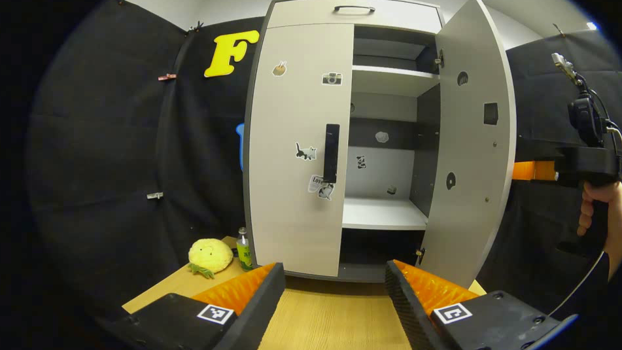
[request] Taking pixel x=290, y=145 as the closer one, how much farther is pixel x=300, y=273? In inches, please. Just the number.
[reply] 3.3
[request] does pixel x=260, y=149 sit closer to the lens than pixel x=462, y=235 does
Write 1 for yes and 0 for no.
[reply] 0
[request] What distance separates pixel x=260, y=149 from pixel x=380, y=212? In inches, please. Just the number.
[reply] 16.1
[request] Which one is more in the foreground, pixel x=259, y=109 or pixel x=380, y=212?
[reply] pixel x=259, y=109
[request] Quick one: depth of pixel x=243, y=98? In inches, please. Just the number.
[reply] 34.9
[request] Measure pixel x=462, y=235 to pixel x=243, y=98, straight line. In inches, please. Just the number.
[reply] 39.2
[request] distance from pixel x=290, y=145 to pixel x=300, y=273? In inches, please. Just the number.
[reply] 17.2
